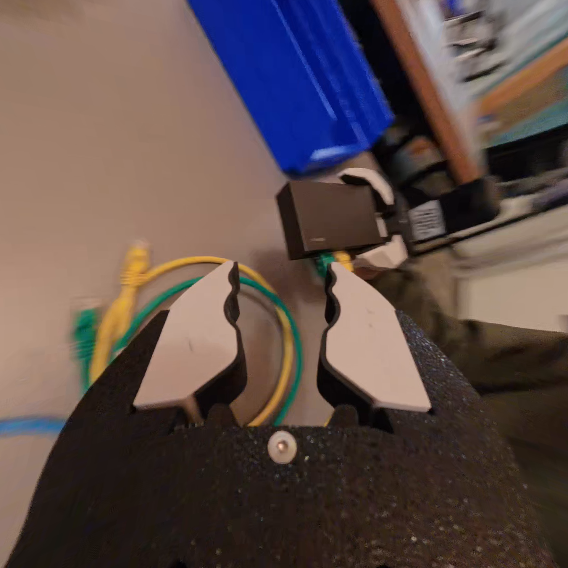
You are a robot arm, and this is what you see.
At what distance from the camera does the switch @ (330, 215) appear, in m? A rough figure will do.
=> approximately 0.18 meters
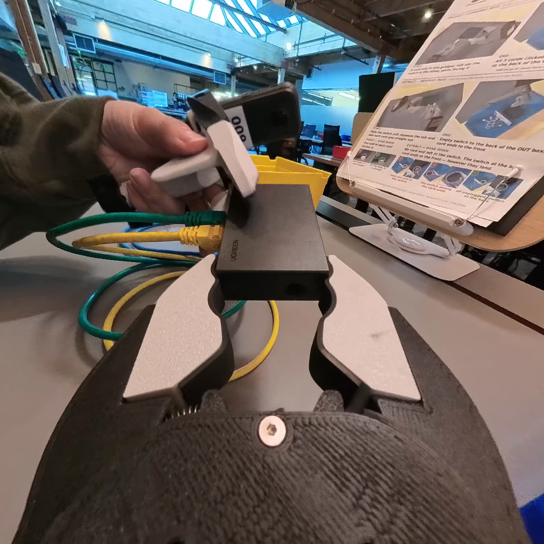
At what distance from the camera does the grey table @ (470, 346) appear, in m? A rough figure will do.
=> approximately 0.26 meters
